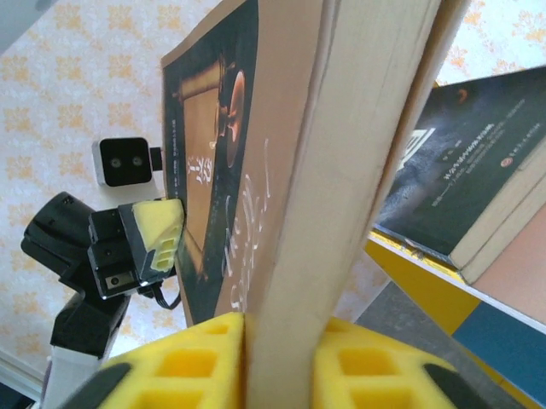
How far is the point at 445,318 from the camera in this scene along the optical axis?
448mm

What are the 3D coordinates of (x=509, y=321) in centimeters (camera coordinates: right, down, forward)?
(29.1, 15.0, 41.2)

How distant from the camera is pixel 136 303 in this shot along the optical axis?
75.4cm

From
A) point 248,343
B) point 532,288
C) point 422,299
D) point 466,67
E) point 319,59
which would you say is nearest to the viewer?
point 319,59

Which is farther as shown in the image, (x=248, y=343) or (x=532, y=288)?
(x=532, y=288)

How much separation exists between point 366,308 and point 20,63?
90.4cm

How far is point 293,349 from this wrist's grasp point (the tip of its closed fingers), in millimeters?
28

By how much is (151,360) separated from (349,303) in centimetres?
87.6

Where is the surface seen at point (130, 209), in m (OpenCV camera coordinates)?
(-0.105, 0.005, 0.240)

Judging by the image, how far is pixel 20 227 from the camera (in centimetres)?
67.4

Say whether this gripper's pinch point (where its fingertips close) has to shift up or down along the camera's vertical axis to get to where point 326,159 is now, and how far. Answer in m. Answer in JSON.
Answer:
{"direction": "up", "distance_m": 0.042}

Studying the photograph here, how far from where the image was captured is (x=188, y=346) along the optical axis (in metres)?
0.071

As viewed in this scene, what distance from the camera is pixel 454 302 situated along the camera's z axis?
0.447 metres

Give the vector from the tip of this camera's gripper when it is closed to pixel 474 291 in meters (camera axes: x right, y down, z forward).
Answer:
(0.109, 0.015, 0.089)

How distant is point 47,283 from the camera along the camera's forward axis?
0.702m

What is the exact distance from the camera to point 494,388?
503 millimetres

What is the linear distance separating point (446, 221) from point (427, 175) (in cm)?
5.3

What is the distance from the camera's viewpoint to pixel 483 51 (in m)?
0.546

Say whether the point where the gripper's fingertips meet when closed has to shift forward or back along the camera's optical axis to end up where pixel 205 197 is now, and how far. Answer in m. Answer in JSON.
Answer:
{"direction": "forward", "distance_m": 0.080}

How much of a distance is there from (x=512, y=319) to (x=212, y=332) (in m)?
0.469

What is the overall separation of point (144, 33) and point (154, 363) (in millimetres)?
759

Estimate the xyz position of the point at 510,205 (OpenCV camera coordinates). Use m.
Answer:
(0.126, 0.002, 0.177)

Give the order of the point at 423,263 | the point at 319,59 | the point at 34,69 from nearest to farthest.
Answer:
the point at 319,59 < the point at 423,263 < the point at 34,69

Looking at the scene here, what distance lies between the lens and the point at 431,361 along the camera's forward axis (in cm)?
6.4

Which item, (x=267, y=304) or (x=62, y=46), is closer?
(x=267, y=304)

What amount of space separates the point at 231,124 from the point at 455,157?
170 millimetres

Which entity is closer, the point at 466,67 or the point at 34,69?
the point at 466,67
